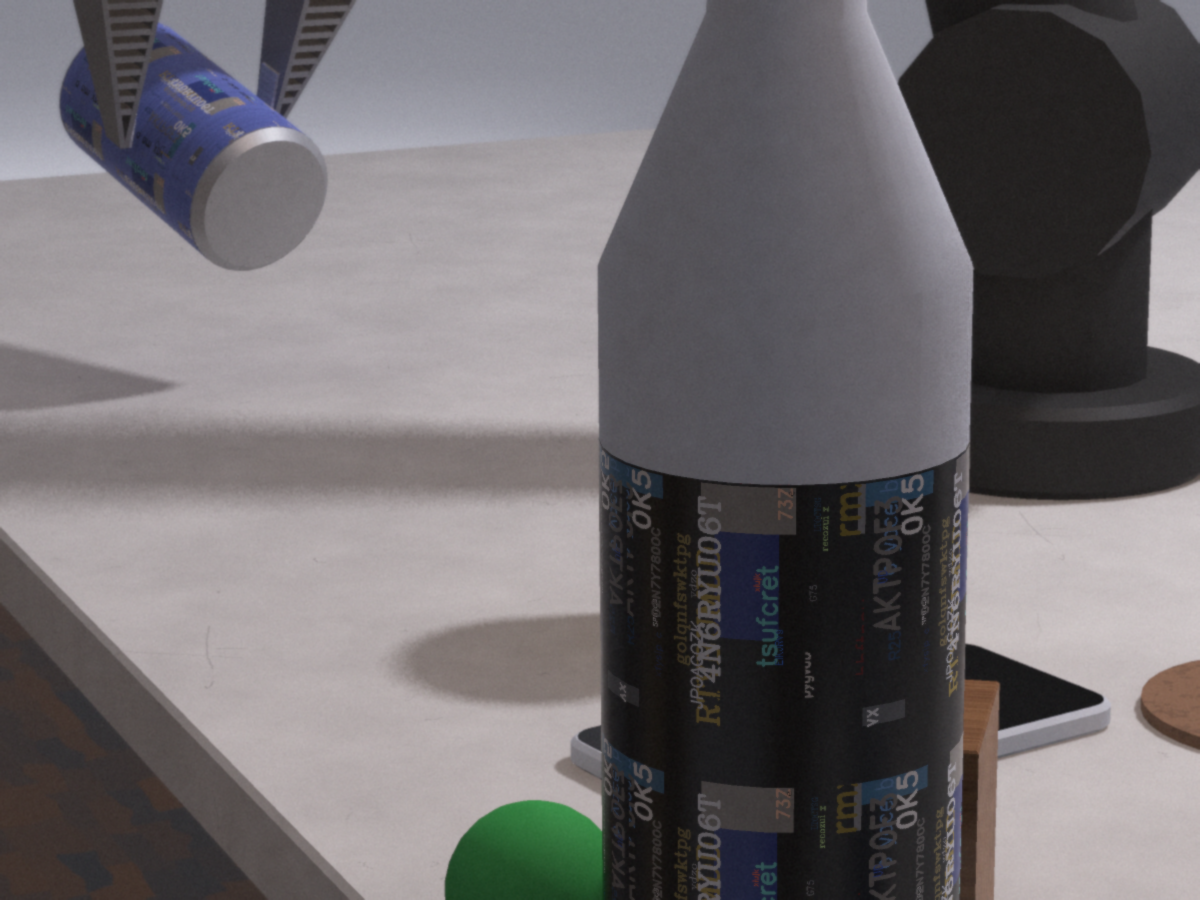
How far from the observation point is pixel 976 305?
115.9 cm

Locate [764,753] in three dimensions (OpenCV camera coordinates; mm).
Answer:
(33, 60, 611)

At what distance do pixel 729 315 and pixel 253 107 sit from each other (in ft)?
2.359

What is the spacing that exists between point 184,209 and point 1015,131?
0.355 m

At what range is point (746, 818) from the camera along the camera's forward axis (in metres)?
0.616

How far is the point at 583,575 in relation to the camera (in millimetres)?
1052

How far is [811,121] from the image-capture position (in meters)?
0.593

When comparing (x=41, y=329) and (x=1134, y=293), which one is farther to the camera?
(x=41, y=329)

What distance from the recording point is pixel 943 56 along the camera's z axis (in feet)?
3.671

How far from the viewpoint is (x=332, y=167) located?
6.149 feet

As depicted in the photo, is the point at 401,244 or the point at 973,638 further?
the point at 401,244

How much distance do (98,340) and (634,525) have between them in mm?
835

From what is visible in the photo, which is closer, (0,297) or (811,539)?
(811,539)

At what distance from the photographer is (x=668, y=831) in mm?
625

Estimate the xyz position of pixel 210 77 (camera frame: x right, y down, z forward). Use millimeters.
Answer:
(-164, -157, 1298)

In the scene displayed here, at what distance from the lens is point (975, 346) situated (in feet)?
3.817

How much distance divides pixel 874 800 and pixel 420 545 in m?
0.487

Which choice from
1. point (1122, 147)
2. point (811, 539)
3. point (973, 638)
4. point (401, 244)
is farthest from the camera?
point (401, 244)

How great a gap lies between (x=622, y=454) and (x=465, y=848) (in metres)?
0.146

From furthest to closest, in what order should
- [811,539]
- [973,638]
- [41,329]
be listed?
[41,329] → [973,638] → [811,539]

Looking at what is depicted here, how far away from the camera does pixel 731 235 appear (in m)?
0.592

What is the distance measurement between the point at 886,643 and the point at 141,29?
2.367 ft

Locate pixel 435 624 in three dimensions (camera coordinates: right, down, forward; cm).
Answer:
(-5.3, 5.7, 100.0)
